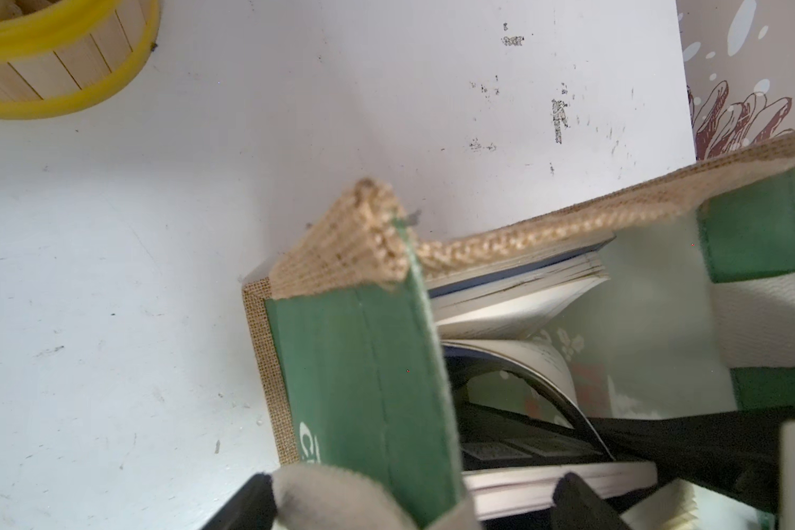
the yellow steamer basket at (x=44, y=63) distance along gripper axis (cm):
14
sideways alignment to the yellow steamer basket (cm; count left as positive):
18
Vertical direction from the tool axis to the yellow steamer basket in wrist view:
up
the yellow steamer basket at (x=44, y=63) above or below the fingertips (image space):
above
